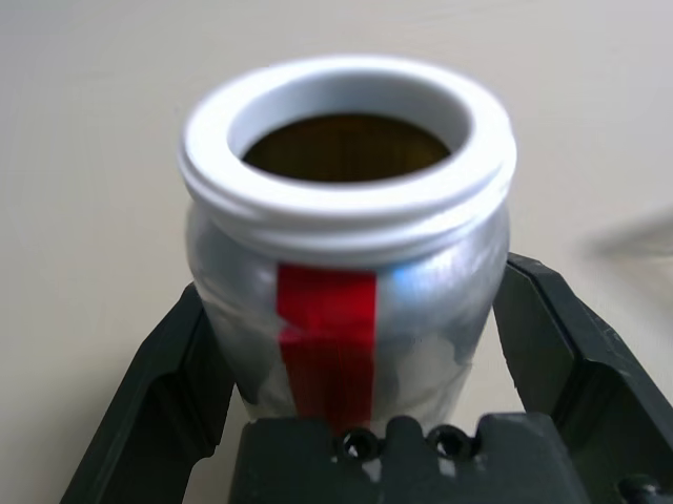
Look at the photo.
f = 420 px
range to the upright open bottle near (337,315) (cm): 6.5
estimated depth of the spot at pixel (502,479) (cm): 5.6
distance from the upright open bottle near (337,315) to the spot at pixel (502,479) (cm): 3.2
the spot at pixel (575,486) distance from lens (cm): 5.5
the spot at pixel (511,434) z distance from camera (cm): 6.2
